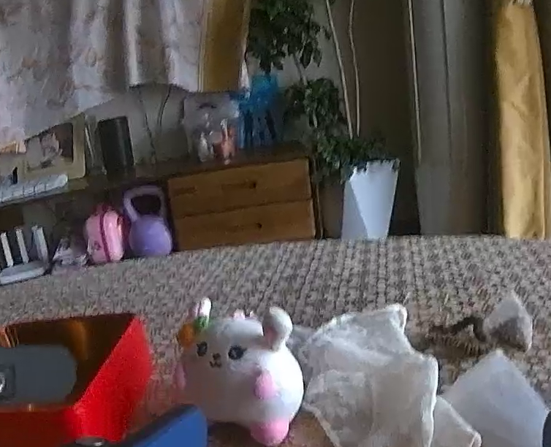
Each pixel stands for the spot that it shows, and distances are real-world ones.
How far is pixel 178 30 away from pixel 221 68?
8.97 inches

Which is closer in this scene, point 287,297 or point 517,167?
point 287,297

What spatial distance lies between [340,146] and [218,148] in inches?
17.61

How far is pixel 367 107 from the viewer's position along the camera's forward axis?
6.650 feet

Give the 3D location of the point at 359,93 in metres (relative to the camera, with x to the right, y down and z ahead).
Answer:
(0.306, -0.498, 2.014)

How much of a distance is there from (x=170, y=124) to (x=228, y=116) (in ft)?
1.085

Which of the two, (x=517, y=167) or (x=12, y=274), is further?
(x=12, y=274)

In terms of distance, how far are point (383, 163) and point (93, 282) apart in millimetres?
1307

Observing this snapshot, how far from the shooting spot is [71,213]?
6.959ft

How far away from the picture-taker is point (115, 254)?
1971 millimetres

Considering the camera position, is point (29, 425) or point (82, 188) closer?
point (29, 425)

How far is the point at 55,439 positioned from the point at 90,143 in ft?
6.360

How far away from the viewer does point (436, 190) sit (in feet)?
6.331

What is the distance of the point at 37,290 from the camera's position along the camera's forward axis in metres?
0.870

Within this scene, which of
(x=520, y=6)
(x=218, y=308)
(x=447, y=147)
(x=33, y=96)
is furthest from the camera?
(x=33, y=96)

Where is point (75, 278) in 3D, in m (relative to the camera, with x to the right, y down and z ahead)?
(-0.350, 0.087, 0.900)

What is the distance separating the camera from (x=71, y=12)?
192.6 cm

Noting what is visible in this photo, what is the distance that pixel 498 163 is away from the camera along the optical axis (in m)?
1.682

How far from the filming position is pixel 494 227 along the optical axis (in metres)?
1.765

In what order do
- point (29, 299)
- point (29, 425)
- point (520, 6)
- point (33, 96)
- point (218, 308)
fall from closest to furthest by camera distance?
1. point (29, 425)
2. point (218, 308)
3. point (29, 299)
4. point (520, 6)
5. point (33, 96)

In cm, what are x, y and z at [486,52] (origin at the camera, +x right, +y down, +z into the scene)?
(69.0, -60.2, 169.5)

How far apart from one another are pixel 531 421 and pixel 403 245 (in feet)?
1.643

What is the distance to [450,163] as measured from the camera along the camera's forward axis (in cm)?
184.8
